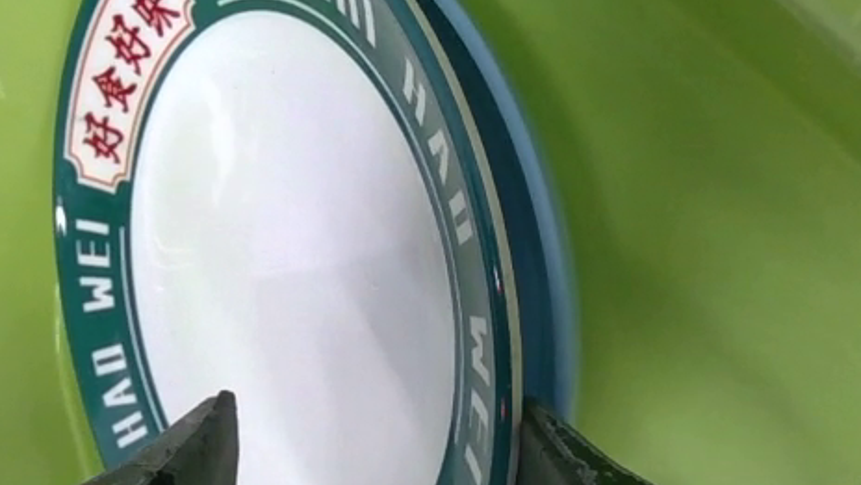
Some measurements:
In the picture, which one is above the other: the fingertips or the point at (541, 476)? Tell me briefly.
In the picture, the fingertips are above the point at (541, 476).
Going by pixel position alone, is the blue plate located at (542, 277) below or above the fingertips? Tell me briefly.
The blue plate located at (542, 277) appears above the fingertips in the image.
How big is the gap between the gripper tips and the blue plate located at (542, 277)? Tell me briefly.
The blue plate located at (542, 277) is 40mm away.
